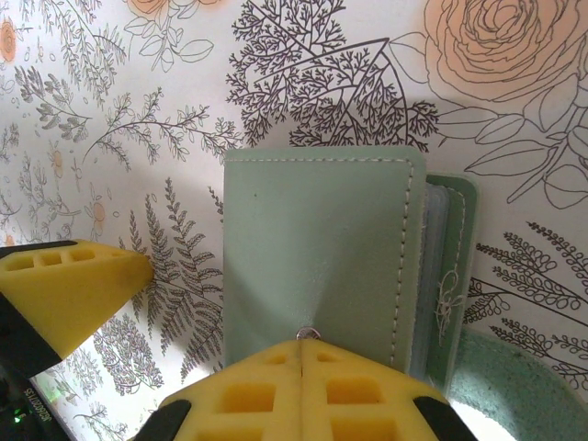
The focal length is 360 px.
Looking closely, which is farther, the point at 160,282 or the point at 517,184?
the point at 160,282

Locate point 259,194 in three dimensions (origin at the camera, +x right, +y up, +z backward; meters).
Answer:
(-0.011, 0.007, -0.103)

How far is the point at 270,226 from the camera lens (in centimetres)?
10.1

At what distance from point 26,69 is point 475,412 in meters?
0.316

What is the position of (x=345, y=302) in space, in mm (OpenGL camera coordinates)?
(12, -20, -88)

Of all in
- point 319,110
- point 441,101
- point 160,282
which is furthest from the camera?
point 160,282

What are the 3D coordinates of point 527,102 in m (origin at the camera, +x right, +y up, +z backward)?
(0.054, 0.027, -0.082)

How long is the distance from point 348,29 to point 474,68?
0.039 meters

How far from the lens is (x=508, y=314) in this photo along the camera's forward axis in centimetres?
9.0

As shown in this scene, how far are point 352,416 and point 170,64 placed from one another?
0.152 metres

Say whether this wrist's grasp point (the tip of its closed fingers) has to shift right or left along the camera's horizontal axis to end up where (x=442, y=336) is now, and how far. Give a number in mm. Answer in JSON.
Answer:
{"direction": "right", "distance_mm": 38}

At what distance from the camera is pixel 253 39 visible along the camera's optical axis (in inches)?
4.97

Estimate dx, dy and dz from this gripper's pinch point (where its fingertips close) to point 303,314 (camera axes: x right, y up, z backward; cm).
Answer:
(0.1, 1.0, -0.3)

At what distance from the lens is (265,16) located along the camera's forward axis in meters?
0.122

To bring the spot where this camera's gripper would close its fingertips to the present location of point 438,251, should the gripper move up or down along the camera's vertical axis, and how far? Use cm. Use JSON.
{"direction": "up", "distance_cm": 2.8}

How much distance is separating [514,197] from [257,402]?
0.248 feet

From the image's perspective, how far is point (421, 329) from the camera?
0.095m

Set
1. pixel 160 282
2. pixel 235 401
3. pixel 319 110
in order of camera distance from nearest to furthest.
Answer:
pixel 235 401 → pixel 319 110 → pixel 160 282

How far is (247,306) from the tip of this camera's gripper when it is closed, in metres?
0.025

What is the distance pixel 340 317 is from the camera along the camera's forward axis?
0.089 metres

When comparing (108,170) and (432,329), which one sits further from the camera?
(108,170)

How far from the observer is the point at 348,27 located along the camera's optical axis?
4.15 inches

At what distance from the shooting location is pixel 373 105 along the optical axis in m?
0.104

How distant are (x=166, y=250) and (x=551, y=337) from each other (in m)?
0.152

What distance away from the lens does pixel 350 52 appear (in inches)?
4.17

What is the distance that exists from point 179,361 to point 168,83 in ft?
0.436
